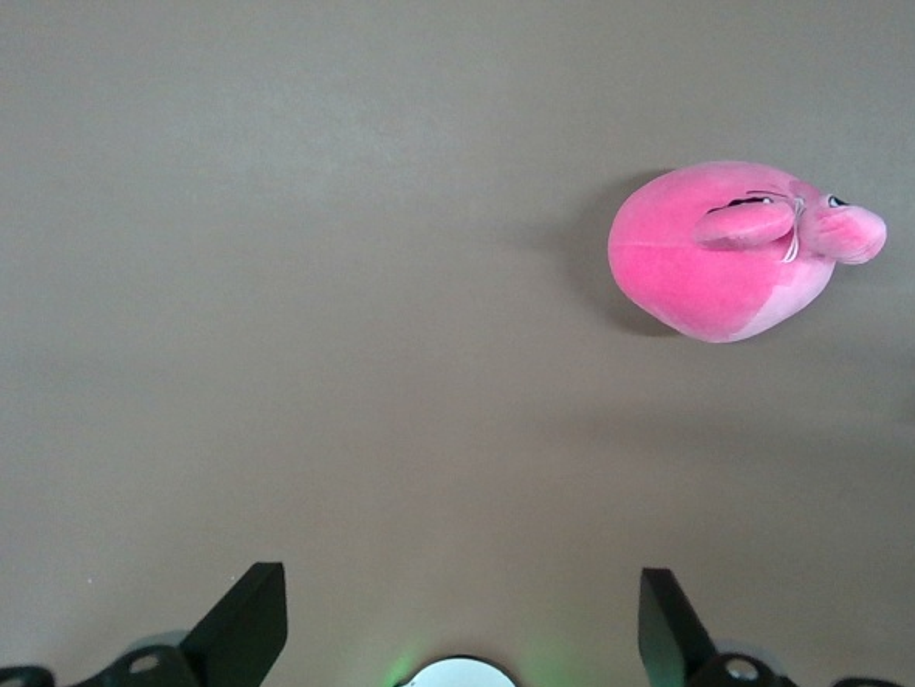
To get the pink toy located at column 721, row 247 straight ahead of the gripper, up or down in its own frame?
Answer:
Up.
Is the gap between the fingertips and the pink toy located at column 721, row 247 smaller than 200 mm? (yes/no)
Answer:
No.
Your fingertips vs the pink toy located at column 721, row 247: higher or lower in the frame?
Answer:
Lower.
